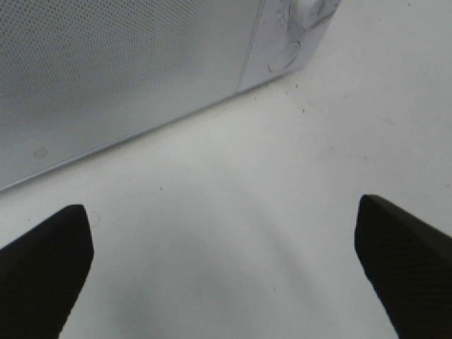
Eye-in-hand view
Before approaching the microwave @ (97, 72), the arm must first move 7 cm left and 4 cm up.
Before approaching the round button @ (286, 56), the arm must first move 6 cm right and 4 cm up.
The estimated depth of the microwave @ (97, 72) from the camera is 21 cm.
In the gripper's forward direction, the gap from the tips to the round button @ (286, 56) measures 23 cm.
